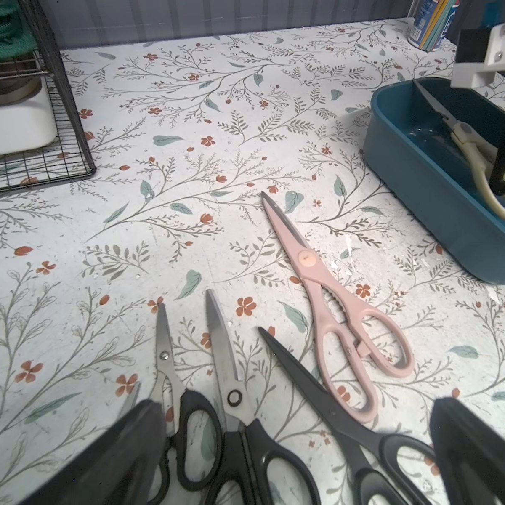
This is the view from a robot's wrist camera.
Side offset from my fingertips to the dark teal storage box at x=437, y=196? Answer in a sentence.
The left/right displacement of the dark teal storage box at x=437, y=196 relative to the tool tip is 133 mm to the right.

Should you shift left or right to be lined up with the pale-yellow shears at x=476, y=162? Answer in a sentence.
To line up with the pale-yellow shears at x=476, y=162, the gripper must shift right.

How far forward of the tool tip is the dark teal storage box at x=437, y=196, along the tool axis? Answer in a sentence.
In the pointing direction, the distance still to close between the jaws and the dark teal storage box at x=437, y=196 is 195 mm.

